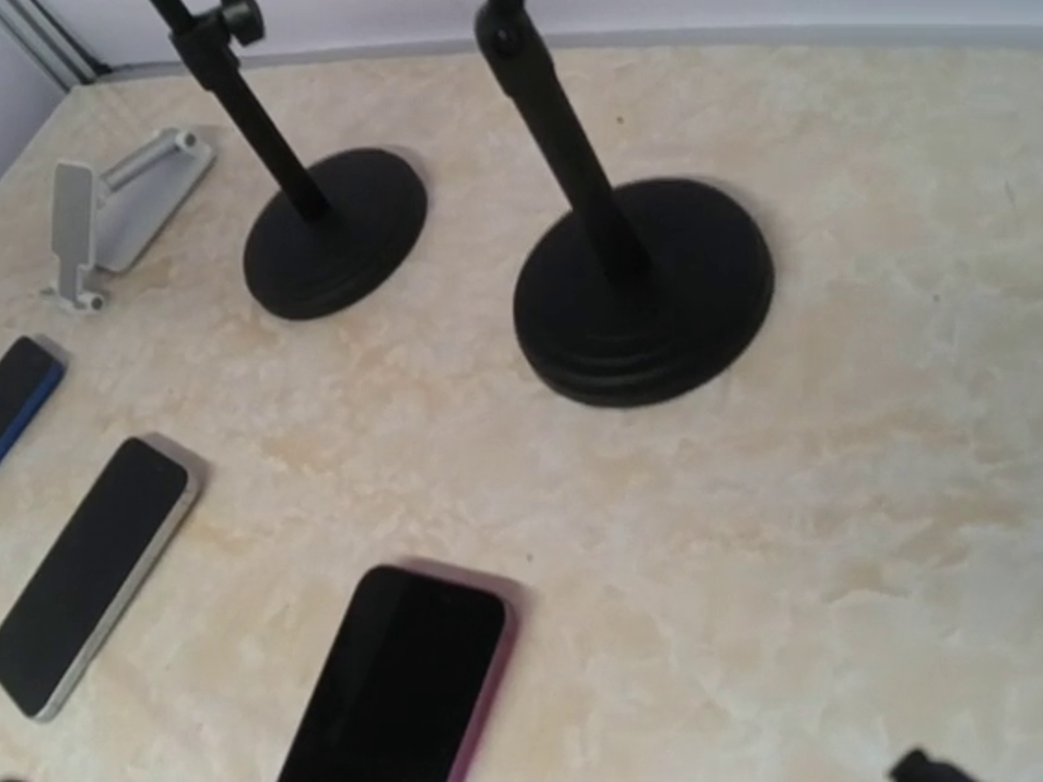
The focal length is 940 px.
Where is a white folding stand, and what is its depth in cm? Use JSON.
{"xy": [163, 178], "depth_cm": 64.0}
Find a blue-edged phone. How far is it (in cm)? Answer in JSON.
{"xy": [28, 373], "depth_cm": 57.7}
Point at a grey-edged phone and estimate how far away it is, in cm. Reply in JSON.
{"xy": [119, 530], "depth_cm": 45.1}
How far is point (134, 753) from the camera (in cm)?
38.1
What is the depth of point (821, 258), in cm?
37.1
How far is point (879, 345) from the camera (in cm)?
33.7
